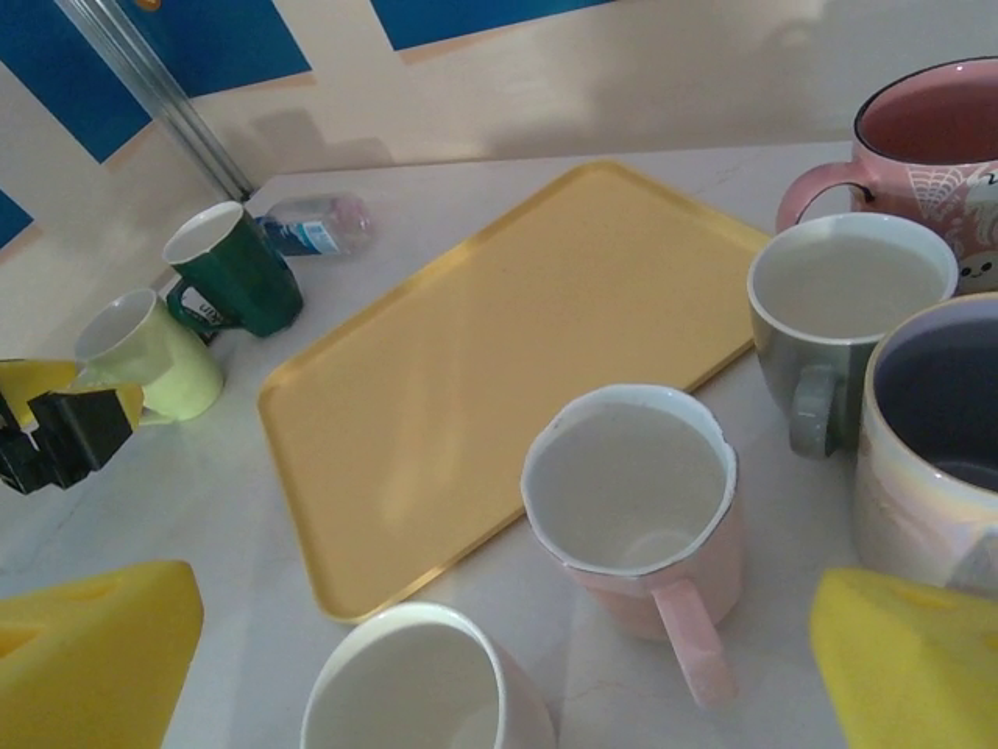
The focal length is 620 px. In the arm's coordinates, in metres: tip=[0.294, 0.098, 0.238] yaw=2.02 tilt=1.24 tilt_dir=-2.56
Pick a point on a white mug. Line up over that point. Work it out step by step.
White mug: pixel (417, 679)
Where the gripper would land: below the picture
Offset right in the picture ≈ -0.102 m
Offset up in the picture ≈ 0.044 m
Picture right, in the arm's axes = (cos(yaw), sin(yaw)) = (cos(2.02), sin(2.02)) = (-0.434, 0.901)
Picture up, in the arm's axes = (-sin(yaw), cos(yaw)) = (-0.901, -0.434)
Move = offset right * picture right + offset up * picture up = -0.102 * (-0.434, 0.901) + 0.044 * (-0.901, -0.434) = (0.005, -0.111) m
Target = tip + move = (0.294, 0.098) + (0.005, -0.111) = (0.299, -0.013) m
Distance to move = sqrt(0.005^2 + (-0.111)^2) = 0.111 m
Already lined up (within 0.02 m)? 0.111 >= 0.02, so no
